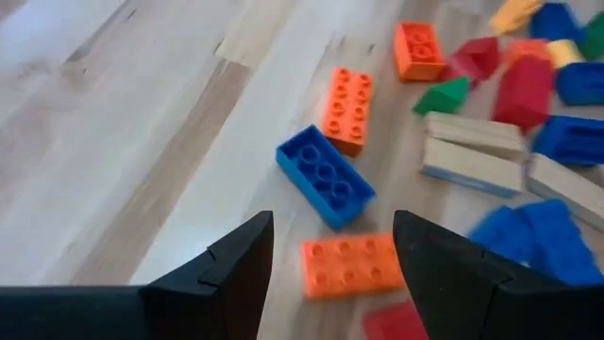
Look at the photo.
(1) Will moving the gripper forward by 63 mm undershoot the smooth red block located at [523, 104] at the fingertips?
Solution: Yes.
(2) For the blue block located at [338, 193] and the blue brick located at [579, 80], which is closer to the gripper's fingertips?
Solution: blue block
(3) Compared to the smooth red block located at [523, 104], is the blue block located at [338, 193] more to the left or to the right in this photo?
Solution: left
